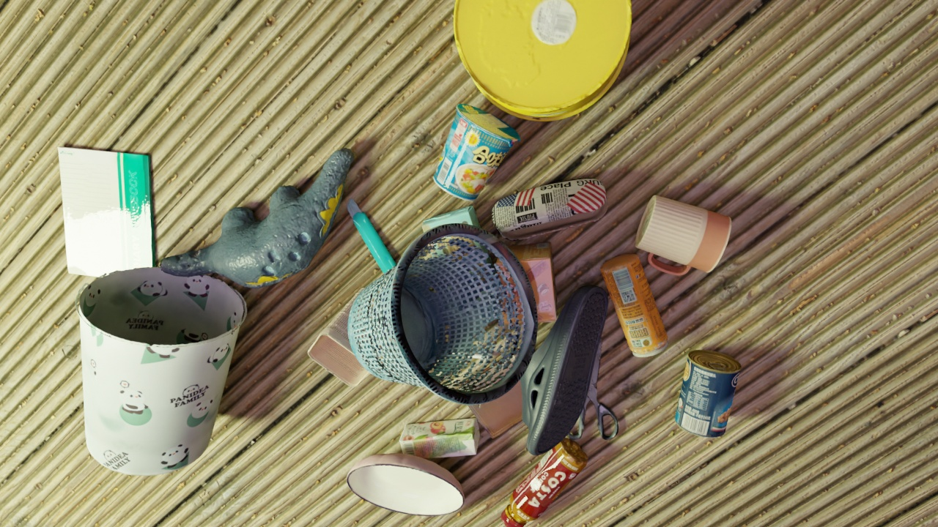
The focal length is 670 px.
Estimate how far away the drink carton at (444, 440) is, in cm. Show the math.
Edge pixels: (399, 443), (479, 435)
Real size parallel to the image plane ≈ 12.9 cm
Size in pixels = √((479 − 399)² + (443 − 435)²) = 80 px
Depth = focal length × real size / size in pixels = 670 × 12.9 / 80 = 108.0 cm
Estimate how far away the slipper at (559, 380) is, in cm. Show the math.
Edge pixels: (581, 286), (536, 455)
Real size parallel to the image plane ≈ 26.2 cm
Size in pixels = √((581 − 536)² + (455 − 286)²) = 175 px
Depth = focal length × real size / size in pixels = 670 × 26.2 / 175 = 100.3 cm
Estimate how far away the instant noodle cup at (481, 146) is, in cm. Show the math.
Edge pixels: (492, 114), (452, 195)
Real size parallel to the image plane ≈ 12.6 cm
Size in pixels = √((492 − 452)² + (195 − 114)²) = 90 px
Depth = focal length × real size / size in pixels = 670 × 12.6 / 90 = 93.8 cm
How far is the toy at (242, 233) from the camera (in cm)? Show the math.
Edge pixels: (160, 267), (353, 159)
Real size parallel to the image plane ≈ 33.3 cm
Size in pixels = √((353 − 160)² + (267 − 159)²) = 221 px
Depth = focal length × real size / size in pixels = 670 × 33.3 / 221 = 101.0 cm
